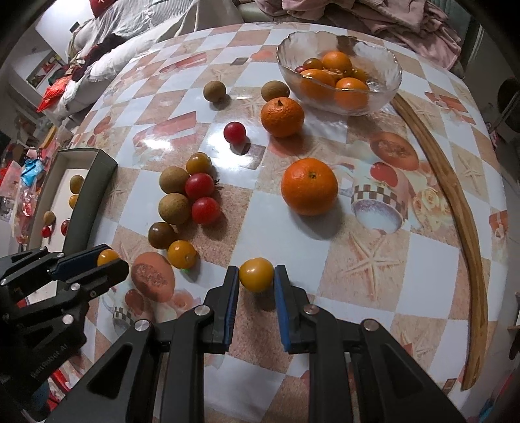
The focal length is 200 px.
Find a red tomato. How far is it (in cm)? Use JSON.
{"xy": [204, 209], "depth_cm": 13.7}
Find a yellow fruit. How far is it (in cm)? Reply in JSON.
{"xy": [257, 272], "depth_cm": 11.2}
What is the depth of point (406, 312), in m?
0.106
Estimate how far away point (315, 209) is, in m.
0.121
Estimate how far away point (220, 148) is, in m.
0.171
